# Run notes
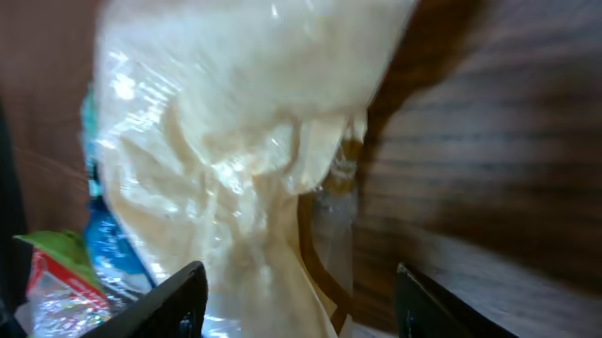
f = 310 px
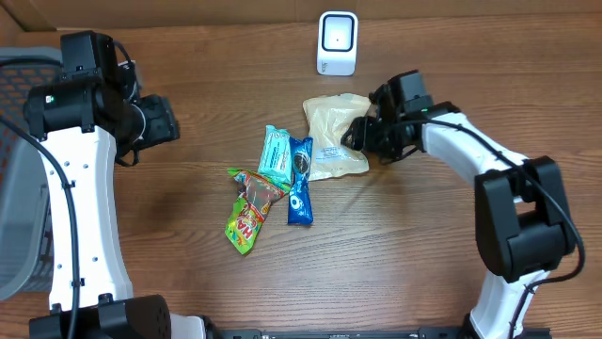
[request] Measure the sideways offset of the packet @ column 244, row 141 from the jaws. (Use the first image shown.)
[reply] left: 0.018 meters
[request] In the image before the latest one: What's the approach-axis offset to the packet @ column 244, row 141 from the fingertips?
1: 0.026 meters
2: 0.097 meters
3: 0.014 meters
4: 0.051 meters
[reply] 1
